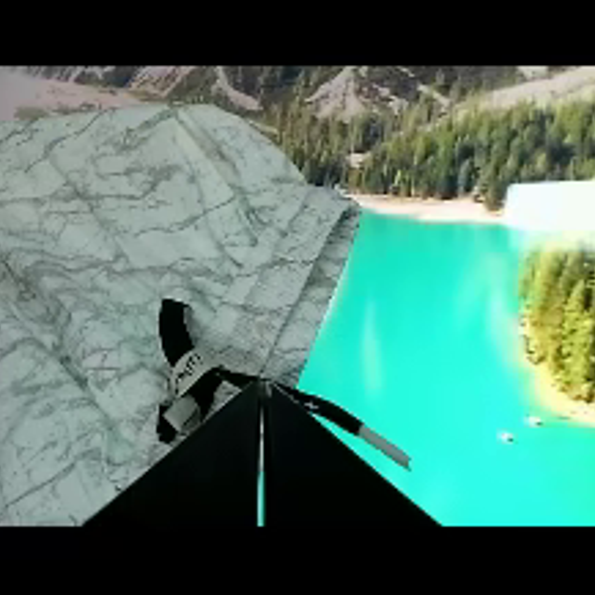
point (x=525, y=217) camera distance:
39.7 centimeters
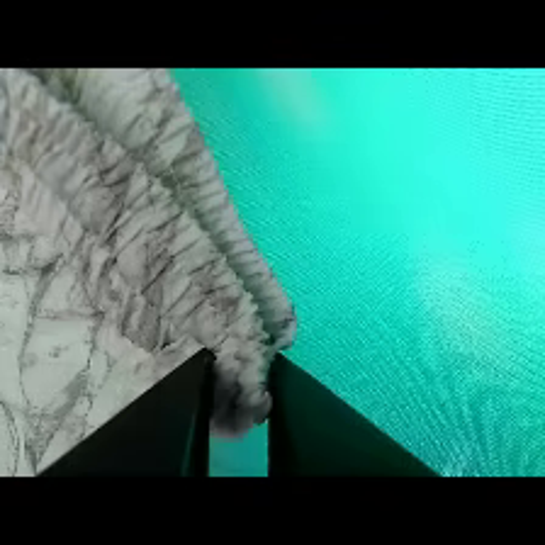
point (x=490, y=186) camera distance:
11.9 centimeters
